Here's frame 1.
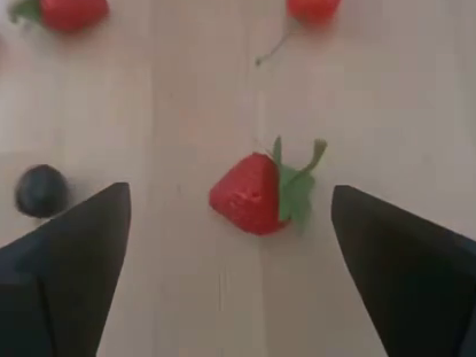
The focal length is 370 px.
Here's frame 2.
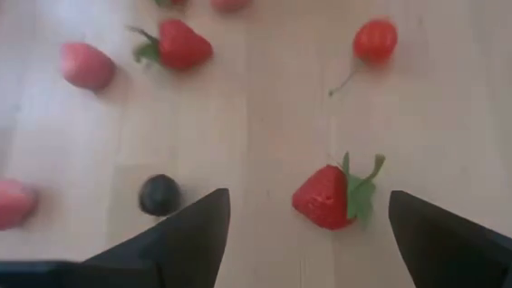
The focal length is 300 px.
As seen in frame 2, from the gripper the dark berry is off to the left.
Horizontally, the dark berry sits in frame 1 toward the left.
